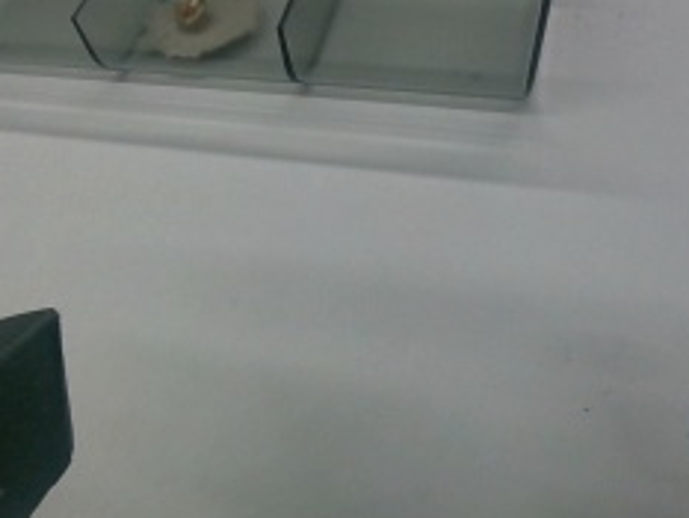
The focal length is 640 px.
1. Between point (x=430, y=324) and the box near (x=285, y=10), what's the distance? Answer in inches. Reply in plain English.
Point (x=430, y=324) and the box near (x=285, y=10) are 3.3 in apart.
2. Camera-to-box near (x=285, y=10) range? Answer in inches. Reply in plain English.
The z-distance from the camera to the box near (x=285, y=10) is 6.2 in.
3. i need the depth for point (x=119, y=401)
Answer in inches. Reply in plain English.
As far as I can tell, point (x=119, y=401) is 5.3 in from the camera.
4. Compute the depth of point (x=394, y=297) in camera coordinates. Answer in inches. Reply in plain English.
Seen from the camera, point (x=394, y=297) lies at a depth of 5.7 in.
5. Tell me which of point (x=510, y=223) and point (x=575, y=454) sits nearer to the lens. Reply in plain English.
From the camera's viewpoint, the closer of point (x=510, y=223) and point (x=575, y=454) is point (x=575, y=454).
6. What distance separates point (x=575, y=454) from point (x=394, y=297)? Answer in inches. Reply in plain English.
The distance separating point (x=575, y=454) and point (x=394, y=297) is roughly 1.9 in.
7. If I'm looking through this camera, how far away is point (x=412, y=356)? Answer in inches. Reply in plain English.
The camera sees point (x=412, y=356) at a depth of 5.4 in.
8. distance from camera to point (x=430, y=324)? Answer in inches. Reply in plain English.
Along the camera's viewing axis, point (x=430, y=324) is 5.5 in out.
